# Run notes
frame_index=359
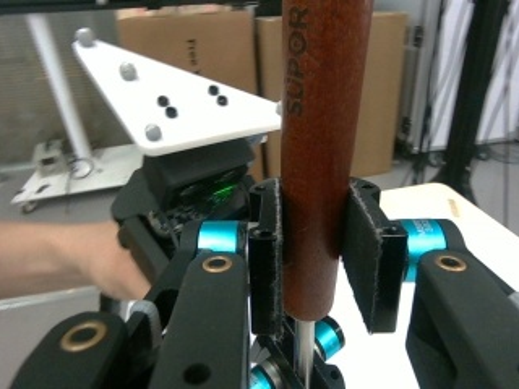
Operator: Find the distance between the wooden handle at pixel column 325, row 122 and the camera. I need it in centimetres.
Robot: 7.8
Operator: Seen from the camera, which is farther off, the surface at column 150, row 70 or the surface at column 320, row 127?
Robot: surface at column 150, row 70
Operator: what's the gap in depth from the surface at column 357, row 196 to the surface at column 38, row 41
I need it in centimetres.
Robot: 193.7
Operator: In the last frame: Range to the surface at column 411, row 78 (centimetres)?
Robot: 196.8
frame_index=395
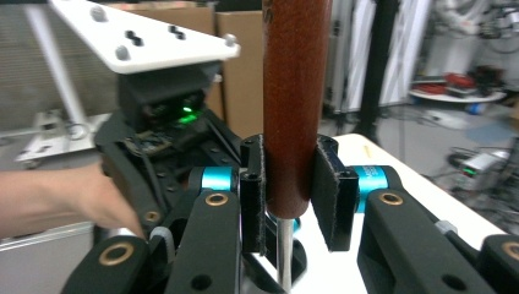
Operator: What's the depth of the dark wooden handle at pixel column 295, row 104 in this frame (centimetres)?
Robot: 8.0
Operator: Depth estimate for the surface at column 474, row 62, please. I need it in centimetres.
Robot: 281.3
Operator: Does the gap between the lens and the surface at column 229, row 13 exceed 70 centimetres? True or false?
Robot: true
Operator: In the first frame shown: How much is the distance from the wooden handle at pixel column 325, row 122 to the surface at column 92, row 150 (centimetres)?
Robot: 287.4
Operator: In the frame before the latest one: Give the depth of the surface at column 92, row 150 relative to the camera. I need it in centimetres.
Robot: 265.3
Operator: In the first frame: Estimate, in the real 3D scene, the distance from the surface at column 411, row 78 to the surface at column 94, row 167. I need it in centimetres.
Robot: 204.3
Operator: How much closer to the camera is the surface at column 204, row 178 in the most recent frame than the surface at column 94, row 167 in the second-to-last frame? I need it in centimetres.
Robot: 228.2
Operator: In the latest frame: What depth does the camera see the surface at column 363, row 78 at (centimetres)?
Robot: 137.9
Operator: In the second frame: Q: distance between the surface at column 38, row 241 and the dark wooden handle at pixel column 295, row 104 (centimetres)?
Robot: 168.1
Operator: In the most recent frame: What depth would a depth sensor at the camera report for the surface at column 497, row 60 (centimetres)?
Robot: 266.2
